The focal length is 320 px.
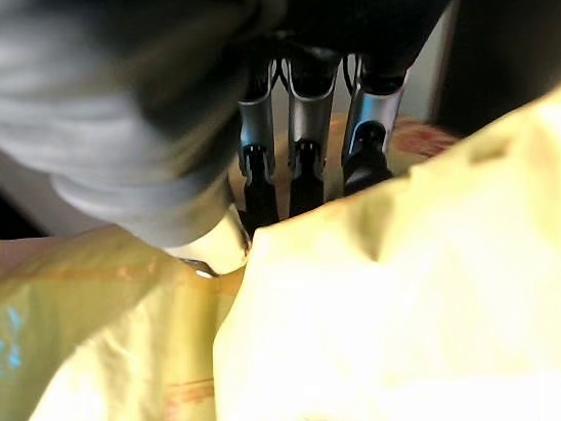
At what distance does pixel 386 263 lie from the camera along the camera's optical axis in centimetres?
8.0

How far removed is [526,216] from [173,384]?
106 millimetres

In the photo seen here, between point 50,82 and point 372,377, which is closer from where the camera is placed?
point 50,82

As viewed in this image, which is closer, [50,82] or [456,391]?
[50,82]

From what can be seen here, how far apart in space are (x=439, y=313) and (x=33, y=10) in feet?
0.298

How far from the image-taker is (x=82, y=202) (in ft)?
0.218

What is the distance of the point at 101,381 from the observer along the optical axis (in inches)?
3.82

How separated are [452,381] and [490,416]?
0.40 inches

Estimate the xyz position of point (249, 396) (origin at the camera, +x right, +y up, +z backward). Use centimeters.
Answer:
(-0.9, -5.3, -8.8)

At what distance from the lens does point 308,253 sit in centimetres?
8.6

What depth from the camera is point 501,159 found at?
0.080m

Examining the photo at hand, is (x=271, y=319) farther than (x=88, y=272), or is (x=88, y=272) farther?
(x=88, y=272)

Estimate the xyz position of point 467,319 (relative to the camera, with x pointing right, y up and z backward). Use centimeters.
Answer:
(4.3, -2.5, -7.6)

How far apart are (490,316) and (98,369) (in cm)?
11.3

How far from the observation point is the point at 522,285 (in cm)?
7.4

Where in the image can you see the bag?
[403, 336]

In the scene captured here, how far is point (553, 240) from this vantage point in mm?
73

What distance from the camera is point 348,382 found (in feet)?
0.268
